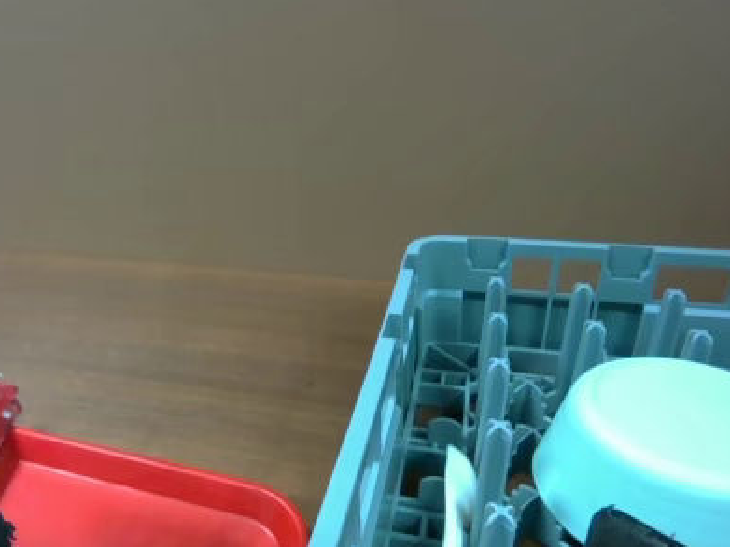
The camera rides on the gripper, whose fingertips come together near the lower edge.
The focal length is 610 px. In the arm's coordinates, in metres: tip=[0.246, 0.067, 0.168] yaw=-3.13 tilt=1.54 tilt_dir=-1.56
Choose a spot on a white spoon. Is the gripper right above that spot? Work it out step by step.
White spoon: pixel (456, 523)
Going straight down, the gripper lands: below the picture
Gap right in the picture ≈ 0.068 m
Gap up in the picture ≈ 0.142 m
Picture right, in the arm's axes = (cos(yaw), sin(yaw)) = (cos(-3.13), sin(-3.13)) = (-1.000, -0.012)
Picture up, in the arm's axes = (-sin(yaw), cos(yaw)) = (0.012, -1.000)
Move = gap right · picture right + gap up · picture up = 0.068 · (-1.000, -0.012) + 0.142 · (0.012, -1.000) = (-0.066, -0.143) m
Target = tip + move = (0.246, 0.067) + (-0.066, -0.143) = (0.180, -0.076) m
Length of the move = √((-0.066)² + (-0.143)²) = 0.157 m
Lined up (within 0.02 m)? 0.157 ≥ 0.02, so no
